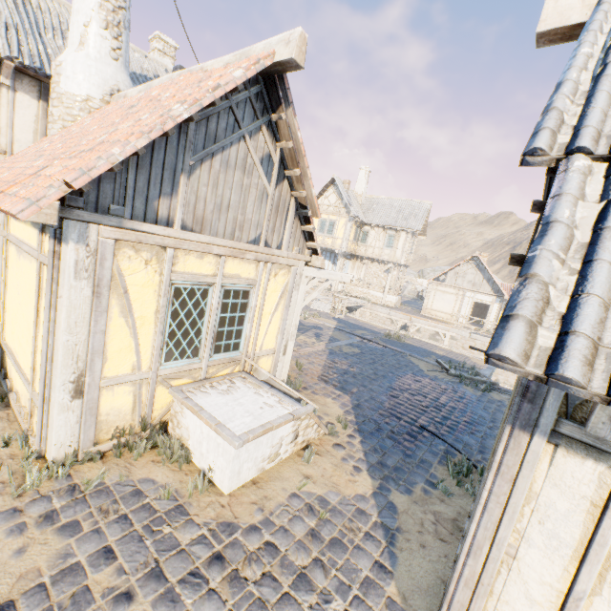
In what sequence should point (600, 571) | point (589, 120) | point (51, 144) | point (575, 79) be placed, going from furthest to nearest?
point (51, 144), point (575, 79), point (600, 571), point (589, 120)

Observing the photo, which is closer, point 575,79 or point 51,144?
point 575,79

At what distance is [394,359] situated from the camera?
11.5m

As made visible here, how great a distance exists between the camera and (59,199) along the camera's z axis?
10.3ft

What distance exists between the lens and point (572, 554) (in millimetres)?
1924

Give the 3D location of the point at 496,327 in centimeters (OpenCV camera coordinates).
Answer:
(79, 9, 127)

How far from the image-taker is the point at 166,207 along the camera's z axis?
3990mm

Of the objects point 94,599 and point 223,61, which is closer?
point 94,599

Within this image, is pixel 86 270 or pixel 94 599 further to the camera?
pixel 86 270

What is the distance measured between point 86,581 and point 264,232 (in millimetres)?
4745

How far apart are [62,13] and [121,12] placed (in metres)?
3.41

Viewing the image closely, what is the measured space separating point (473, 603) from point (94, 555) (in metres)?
3.30

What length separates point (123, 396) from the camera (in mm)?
4195

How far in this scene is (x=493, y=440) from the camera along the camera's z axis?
6.83 m

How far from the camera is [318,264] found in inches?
256

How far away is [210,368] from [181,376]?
1.76 ft

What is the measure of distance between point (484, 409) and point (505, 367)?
887cm

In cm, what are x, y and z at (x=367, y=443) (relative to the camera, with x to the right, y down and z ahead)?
(114, 256, 568)

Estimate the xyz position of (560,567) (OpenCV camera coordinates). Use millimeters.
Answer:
(1637, 1680, 1958)

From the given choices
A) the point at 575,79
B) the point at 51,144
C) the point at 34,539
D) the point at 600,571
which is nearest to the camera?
the point at 600,571

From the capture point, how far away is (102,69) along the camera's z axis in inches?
278

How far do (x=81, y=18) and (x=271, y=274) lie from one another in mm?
7400

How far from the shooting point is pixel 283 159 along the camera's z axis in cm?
525
